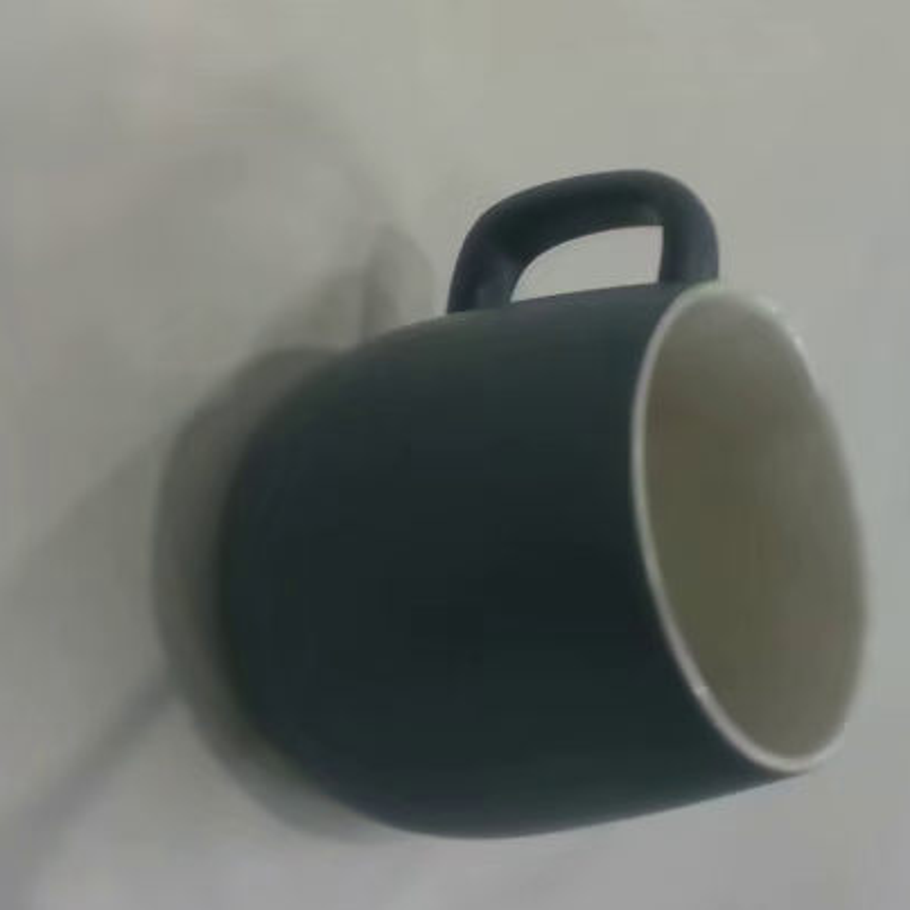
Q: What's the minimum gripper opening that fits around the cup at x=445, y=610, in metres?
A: Just about 0.111m.
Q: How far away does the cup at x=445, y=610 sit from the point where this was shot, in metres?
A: Approximately 0.202m.
